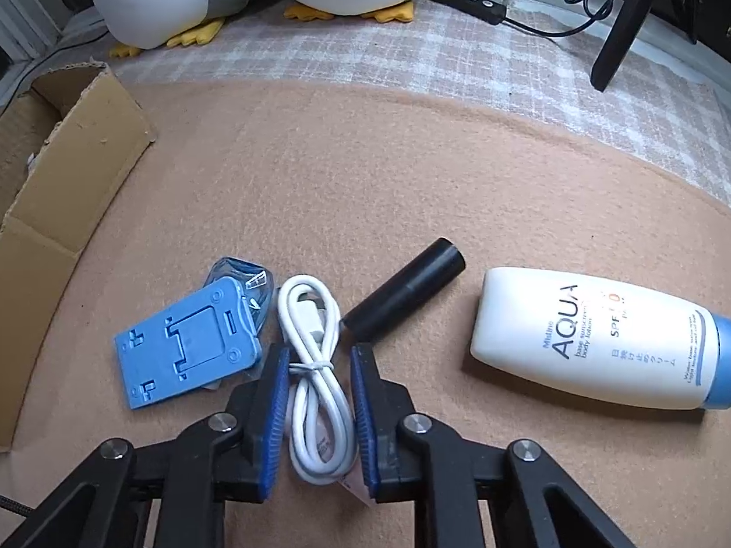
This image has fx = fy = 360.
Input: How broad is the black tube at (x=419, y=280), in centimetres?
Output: 1.5
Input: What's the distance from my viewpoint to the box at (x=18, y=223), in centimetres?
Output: 13.7
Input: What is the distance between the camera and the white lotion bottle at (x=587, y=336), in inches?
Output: 3.8
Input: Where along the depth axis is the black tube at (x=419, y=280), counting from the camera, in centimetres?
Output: 13.0
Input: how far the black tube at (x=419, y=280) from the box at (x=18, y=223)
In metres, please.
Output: 0.195
